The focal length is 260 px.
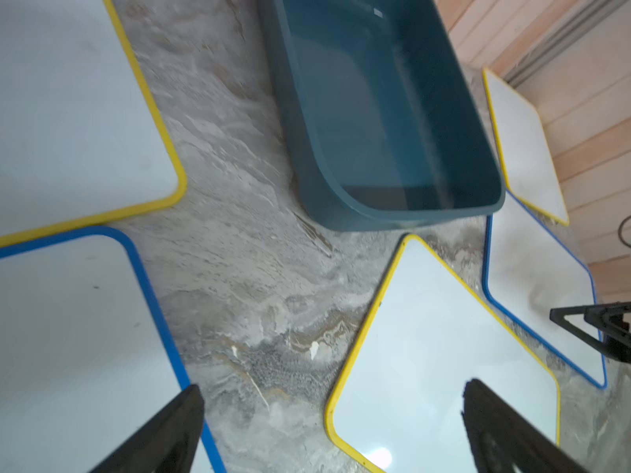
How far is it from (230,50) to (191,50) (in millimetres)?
38

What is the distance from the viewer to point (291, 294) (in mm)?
221

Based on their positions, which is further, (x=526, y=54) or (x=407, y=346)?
(x=526, y=54)

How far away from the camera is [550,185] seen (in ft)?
1.673

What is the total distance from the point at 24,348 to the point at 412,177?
1.161 feet

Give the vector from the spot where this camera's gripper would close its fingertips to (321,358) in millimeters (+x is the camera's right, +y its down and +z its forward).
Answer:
(-2, 41, 121)

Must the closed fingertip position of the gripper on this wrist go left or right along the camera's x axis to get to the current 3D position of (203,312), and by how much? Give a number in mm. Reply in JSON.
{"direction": "left", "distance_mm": 85}

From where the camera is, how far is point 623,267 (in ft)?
1.666

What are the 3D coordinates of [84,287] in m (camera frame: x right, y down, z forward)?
(-0.139, 0.029, 0.169)

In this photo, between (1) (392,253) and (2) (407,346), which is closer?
(2) (407,346)

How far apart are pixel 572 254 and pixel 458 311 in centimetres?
38.2

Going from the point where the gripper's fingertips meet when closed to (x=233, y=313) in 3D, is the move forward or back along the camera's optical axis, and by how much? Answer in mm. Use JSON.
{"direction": "forward", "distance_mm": 105}

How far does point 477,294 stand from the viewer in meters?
0.321

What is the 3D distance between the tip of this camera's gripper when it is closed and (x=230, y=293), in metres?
0.129

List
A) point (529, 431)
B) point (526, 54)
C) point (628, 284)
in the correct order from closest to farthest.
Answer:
point (529, 431), point (628, 284), point (526, 54)

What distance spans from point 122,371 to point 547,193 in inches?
26.86

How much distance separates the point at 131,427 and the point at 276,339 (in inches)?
3.68

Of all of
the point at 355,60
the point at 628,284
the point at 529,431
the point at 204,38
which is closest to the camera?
the point at 529,431

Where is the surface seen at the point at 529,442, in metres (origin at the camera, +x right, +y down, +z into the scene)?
(0.053, 0.047, 0.061)

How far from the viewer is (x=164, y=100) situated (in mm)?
229

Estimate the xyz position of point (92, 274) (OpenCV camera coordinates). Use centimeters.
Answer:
(-13.6, 2.2, 17.3)

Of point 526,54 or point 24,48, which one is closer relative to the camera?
point 24,48

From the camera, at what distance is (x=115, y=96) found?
211 mm

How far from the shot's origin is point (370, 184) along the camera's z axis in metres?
0.296

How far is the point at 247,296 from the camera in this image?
8.13 inches

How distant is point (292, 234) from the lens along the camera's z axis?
23.8 cm

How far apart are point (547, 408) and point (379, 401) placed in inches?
10.41
